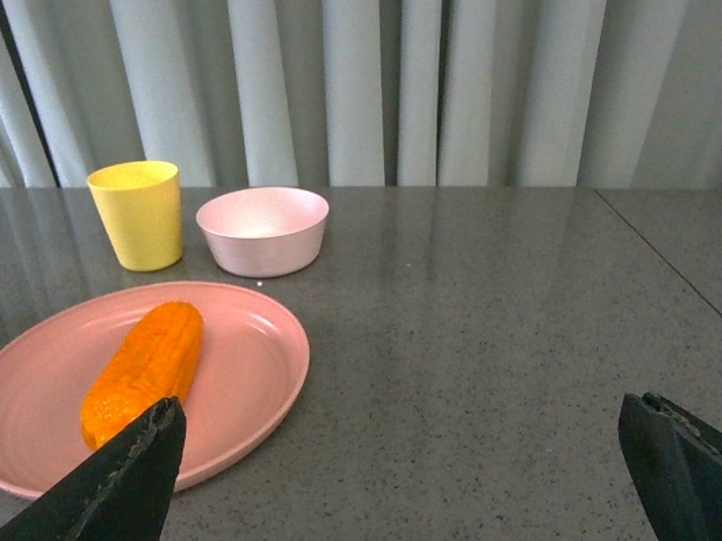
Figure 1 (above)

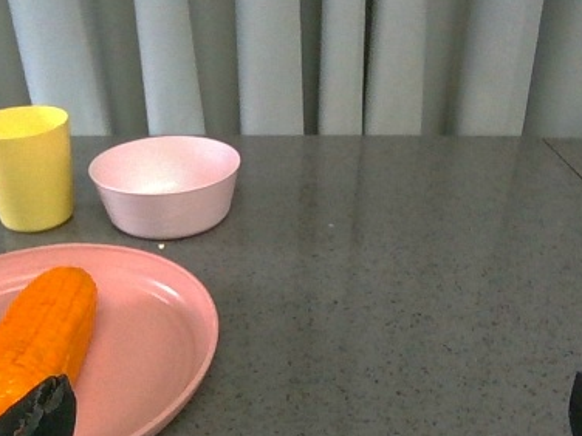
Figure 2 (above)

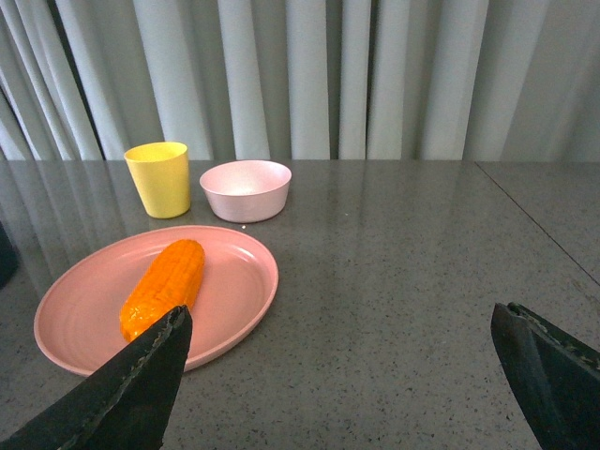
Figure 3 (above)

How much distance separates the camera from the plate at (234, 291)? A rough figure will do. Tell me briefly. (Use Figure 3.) 0.36 meters from the camera.
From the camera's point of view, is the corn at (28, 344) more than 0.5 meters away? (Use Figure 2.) No.
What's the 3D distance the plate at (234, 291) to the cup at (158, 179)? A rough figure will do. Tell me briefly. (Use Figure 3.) Somewhere around 0.19 meters.
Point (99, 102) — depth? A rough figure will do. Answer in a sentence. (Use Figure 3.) I'd estimate 0.64 meters.
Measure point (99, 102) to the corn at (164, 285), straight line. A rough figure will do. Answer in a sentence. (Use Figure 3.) My estimate is 0.50 meters.
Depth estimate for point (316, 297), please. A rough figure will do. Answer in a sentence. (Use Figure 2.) It's about 0.41 meters away.
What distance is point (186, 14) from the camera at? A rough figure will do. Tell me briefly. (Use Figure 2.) Looks like 0.65 meters.
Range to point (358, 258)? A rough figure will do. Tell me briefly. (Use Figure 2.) 0.46 meters from the camera.
